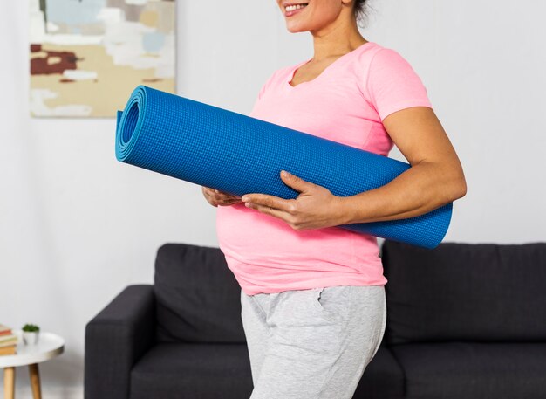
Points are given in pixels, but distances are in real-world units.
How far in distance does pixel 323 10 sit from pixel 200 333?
5.78 ft

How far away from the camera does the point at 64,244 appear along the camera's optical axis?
312cm

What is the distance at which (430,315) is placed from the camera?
2791 millimetres

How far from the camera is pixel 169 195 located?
3115 millimetres

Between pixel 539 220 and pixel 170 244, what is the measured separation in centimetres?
164

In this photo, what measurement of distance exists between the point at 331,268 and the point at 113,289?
7.03 feet

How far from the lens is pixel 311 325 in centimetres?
115

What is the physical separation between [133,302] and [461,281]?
1.28 m

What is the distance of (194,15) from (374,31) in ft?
2.58

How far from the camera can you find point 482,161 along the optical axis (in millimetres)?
3137

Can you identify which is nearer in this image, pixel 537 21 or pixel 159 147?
pixel 159 147

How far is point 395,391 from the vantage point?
2393mm

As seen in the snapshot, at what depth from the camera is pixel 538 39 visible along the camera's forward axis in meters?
3.12

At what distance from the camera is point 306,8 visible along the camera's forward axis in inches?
52.0

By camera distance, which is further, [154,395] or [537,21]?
[537,21]

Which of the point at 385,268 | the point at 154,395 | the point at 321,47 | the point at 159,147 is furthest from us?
the point at 385,268

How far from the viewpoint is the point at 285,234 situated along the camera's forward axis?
4.01ft

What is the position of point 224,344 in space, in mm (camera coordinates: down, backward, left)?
(567, -2777, 189)

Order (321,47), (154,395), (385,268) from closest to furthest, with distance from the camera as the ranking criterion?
(321,47) < (154,395) < (385,268)

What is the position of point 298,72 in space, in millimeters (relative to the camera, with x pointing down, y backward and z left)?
(-253, -1410, -51)

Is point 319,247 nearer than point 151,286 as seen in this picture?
Yes

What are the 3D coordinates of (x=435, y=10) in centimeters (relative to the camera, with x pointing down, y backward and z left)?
(-82, -308, -71)

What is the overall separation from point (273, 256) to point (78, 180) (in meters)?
2.07
